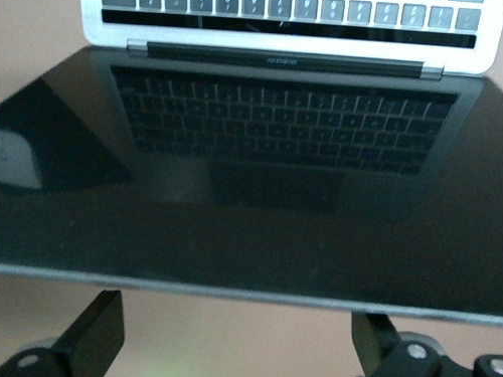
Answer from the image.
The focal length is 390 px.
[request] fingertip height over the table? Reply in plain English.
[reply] The tips are 16.5 centimetres up.
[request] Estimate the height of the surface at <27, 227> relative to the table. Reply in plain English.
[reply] It's 18.6 centimetres up.
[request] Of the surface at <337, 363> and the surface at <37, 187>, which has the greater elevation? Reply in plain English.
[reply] The surface at <37, 187> is higher.
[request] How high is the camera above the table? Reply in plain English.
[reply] The camera is at 30.0 centimetres.
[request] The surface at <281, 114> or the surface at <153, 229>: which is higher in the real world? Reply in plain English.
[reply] The surface at <153, 229> is higher.
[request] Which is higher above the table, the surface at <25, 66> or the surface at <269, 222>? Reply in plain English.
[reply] It's the surface at <269, 222>.
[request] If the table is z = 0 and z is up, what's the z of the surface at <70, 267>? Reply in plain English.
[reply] It's 20.1 centimetres up.
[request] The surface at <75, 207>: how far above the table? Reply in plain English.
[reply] Its height is 17.4 centimetres.
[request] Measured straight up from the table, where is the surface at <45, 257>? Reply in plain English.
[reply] It's 19.8 centimetres up.
